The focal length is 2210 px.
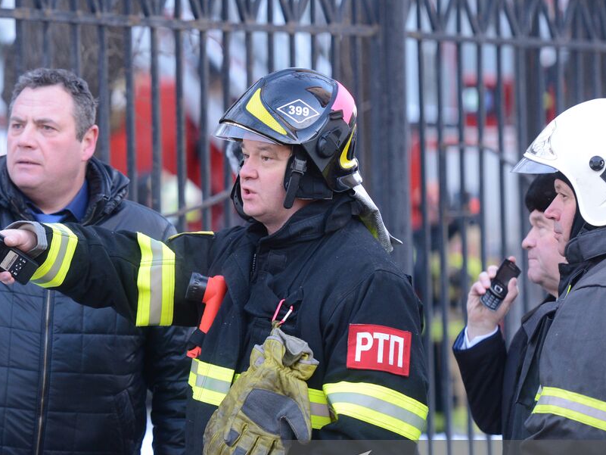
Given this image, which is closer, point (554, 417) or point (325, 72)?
point (554, 417)

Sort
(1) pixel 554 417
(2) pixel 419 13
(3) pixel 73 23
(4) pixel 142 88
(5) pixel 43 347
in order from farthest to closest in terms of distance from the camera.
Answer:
(4) pixel 142 88 → (2) pixel 419 13 → (3) pixel 73 23 → (5) pixel 43 347 → (1) pixel 554 417

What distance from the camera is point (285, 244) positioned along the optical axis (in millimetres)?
5696

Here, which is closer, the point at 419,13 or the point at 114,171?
the point at 114,171

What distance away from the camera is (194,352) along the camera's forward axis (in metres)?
5.84

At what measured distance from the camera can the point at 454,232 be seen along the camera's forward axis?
1873cm

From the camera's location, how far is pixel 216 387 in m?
5.48

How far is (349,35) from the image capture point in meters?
9.33

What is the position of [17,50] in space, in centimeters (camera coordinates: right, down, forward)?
(-105, -65, 809)

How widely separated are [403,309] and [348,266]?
0.18 metres

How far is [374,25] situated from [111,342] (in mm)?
3261

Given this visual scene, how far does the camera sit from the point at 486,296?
6.38 m

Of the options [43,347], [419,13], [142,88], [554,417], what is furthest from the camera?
[142,88]

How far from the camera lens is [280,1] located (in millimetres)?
8929

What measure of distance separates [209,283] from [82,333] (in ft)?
2.85

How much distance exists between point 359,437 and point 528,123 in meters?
5.91

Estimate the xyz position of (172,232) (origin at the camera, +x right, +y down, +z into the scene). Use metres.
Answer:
(-0.43, 0.02, 7.29)

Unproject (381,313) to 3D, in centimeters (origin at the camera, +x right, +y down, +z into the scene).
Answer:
(19, 21, 531)

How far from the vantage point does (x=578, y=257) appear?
17.5 feet

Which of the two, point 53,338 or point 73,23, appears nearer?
point 53,338

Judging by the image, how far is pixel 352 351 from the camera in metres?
5.21

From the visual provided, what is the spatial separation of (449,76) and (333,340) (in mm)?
15979

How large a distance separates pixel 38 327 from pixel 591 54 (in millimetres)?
4867
